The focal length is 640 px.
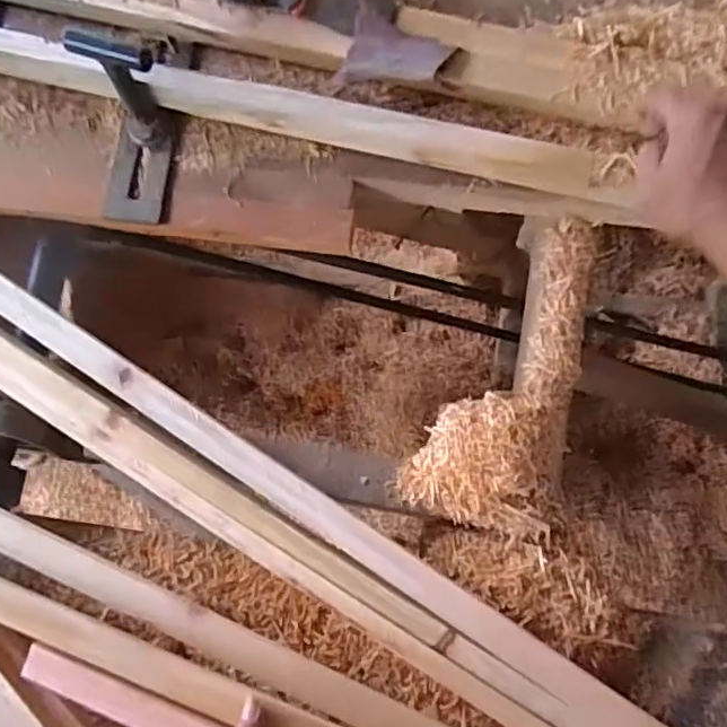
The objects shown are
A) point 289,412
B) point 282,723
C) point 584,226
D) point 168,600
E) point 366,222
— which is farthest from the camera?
point 289,412

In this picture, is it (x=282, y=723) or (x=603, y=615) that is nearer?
(x=282, y=723)

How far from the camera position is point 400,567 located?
1.972 ft

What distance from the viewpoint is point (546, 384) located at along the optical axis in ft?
2.129

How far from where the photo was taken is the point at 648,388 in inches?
33.58

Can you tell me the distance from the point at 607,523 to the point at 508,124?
751mm

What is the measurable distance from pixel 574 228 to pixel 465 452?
0.261 meters

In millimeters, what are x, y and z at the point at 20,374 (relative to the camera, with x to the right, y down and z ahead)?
(-359, 16, 672)

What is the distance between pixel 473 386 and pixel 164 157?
76.1 centimetres

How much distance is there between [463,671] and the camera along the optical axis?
0.588 meters

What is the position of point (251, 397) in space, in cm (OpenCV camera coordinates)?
(-25.2, 8.7, 143.8)

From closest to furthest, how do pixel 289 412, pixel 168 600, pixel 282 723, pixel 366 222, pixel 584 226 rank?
pixel 282 723 → pixel 168 600 → pixel 584 226 → pixel 366 222 → pixel 289 412

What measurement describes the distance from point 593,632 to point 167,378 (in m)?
1.126

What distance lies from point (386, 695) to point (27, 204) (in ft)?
2.130

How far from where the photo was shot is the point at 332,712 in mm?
603

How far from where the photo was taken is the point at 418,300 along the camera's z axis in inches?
55.25

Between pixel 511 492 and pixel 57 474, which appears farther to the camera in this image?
pixel 57 474

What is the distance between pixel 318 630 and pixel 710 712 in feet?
1.361

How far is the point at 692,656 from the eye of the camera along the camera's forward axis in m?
0.624

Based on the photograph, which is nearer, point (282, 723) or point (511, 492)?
point (282, 723)

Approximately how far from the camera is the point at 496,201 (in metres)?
0.678

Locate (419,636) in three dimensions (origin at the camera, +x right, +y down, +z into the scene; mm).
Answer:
(56, 271, 594)

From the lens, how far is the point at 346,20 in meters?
0.712
